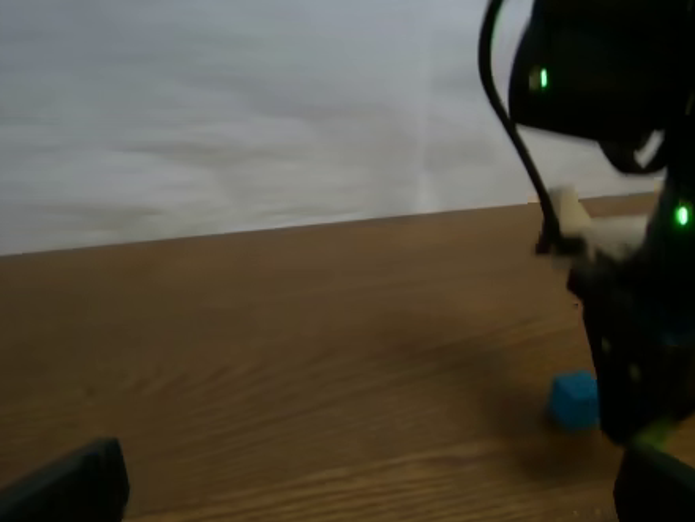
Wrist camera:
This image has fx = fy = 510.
The blue cube, relative to the gripper: left side or right side?
A) left
B) right
Answer: B
What distance along the pointing axis separates the jaws from the blue cube?
A) 0.02 m
B) 0.09 m
C) 0.04 m
D) 0.20 m
Answer: D
